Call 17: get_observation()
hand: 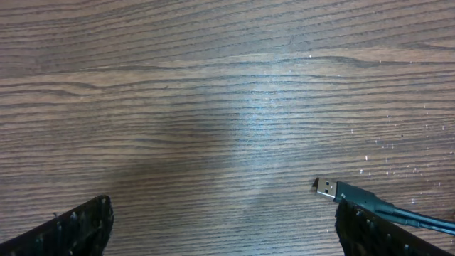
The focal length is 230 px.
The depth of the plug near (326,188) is 164 mm.
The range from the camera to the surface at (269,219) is 170 mm.
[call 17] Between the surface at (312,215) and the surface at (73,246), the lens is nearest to the surface at (73,246).
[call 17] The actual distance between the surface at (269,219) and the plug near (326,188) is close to 47 mm.
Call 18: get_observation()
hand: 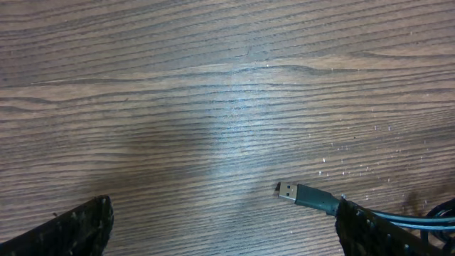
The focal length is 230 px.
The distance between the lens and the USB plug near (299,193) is 170 mm.
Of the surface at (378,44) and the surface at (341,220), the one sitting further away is the surface at (378,44).
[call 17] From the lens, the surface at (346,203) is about 90 mm away.
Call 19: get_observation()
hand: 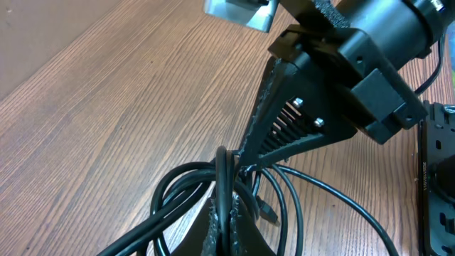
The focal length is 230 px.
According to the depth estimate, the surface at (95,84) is 470 mm from the camera.
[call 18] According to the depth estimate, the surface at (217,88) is 177 mm from the camera.
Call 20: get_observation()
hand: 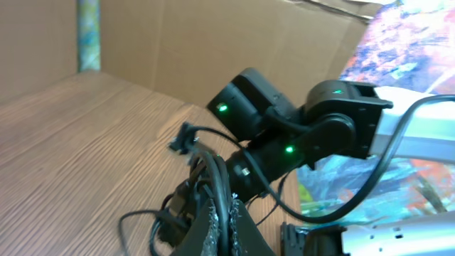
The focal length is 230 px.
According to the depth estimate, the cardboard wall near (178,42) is 764 mm from the camera.
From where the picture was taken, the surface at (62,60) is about 723 mm away.
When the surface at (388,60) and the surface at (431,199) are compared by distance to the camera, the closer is the surface at (388,60).
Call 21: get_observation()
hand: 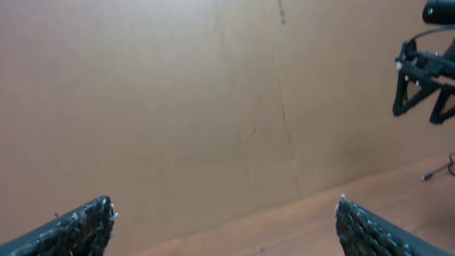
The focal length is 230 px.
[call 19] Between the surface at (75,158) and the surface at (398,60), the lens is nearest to the surface at (398,60).
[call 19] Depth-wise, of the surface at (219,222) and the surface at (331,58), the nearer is the surface at (219,222).
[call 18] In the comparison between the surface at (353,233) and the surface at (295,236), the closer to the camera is the surface at (353,233).
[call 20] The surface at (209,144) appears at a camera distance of 697 mm.
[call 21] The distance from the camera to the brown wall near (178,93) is 624 mm.
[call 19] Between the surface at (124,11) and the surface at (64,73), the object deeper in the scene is the surface at (124,11).
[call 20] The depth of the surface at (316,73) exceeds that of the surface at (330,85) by 483 mm.
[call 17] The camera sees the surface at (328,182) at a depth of 166 mm.
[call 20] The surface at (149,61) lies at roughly 815 mm from the camera.
